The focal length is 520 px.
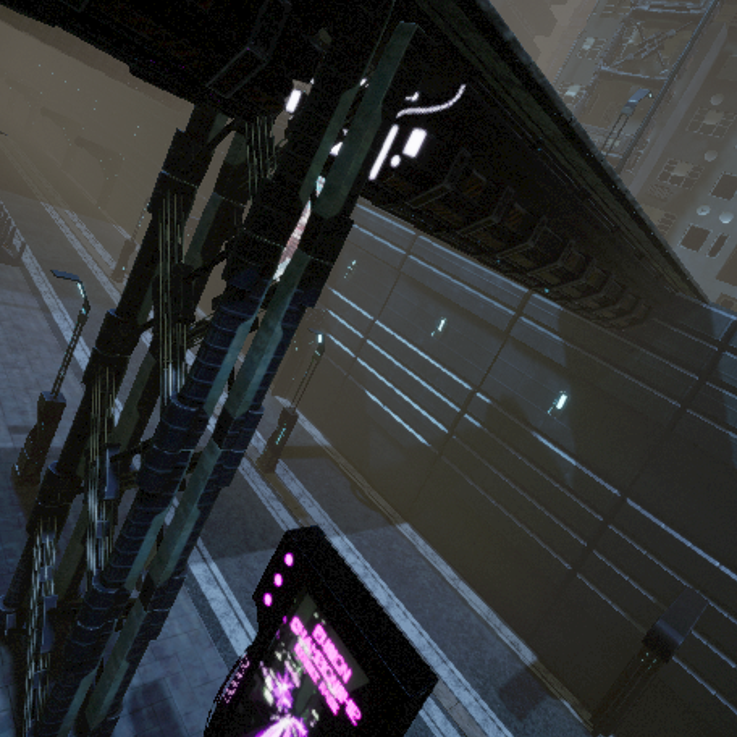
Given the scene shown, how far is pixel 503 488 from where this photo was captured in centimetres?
1796

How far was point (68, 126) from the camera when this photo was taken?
49747mm

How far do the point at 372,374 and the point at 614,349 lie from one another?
9.99m

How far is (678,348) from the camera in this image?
14.8 metres

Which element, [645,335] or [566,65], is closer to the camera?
[645,335]

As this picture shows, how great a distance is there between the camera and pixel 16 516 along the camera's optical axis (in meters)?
12.6

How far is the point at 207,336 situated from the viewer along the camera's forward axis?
647 centimetres

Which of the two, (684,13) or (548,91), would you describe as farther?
(684,13)

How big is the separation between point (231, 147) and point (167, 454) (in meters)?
4.83

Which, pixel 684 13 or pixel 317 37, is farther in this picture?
pixel 684 13

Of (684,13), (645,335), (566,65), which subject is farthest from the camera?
(566,65)

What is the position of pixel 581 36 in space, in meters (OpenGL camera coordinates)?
(13.90, 21.73, -32.28)

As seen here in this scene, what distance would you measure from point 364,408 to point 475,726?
12.1m

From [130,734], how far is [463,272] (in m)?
16.6

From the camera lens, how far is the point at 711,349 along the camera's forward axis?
14.2m

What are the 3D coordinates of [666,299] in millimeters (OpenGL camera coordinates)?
(8611, 2011, -14550)

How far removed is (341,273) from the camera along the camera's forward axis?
2473 centimetres

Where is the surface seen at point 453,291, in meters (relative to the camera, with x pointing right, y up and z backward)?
(3.37, 3.07, -20.15)

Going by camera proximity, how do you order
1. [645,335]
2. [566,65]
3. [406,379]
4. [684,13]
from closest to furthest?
[645,335] < [406,379] < [684,13] < [566,65]

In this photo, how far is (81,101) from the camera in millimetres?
52813

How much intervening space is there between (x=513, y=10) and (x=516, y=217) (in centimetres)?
4810

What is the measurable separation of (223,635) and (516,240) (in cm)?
1074

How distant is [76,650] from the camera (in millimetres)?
7697
